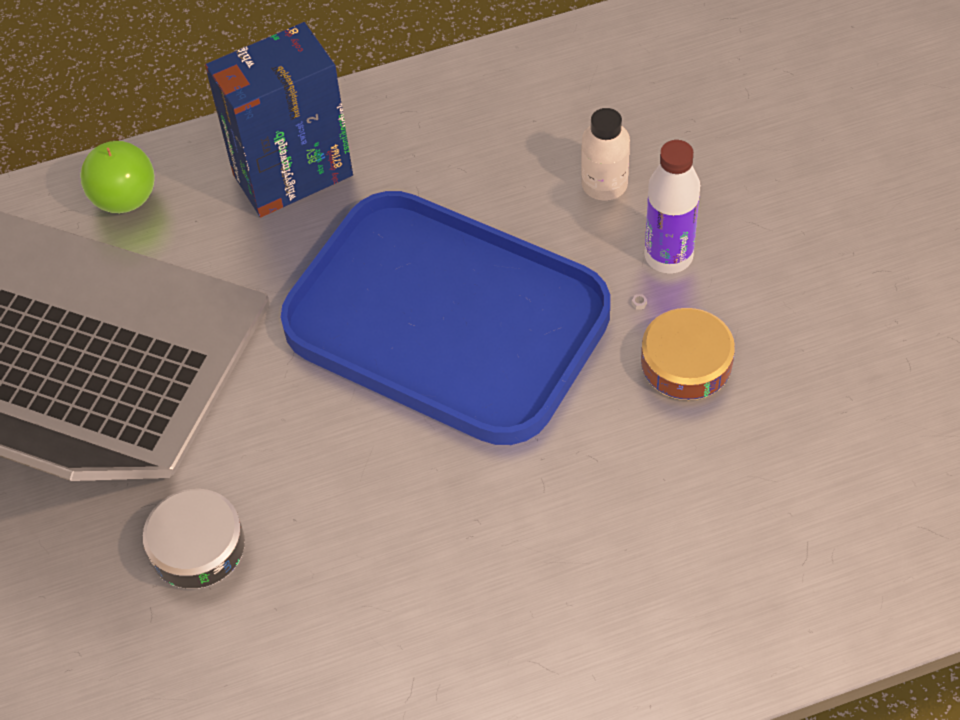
What's the depth of pixel 705,380 in this frame?
1.56 m
I need to know: is the can @ 194,538 nearer the camera than pixel 646,136 is? Answer yes or no.
Yes
The bottle @ 605,155 — depth?
1.66 m
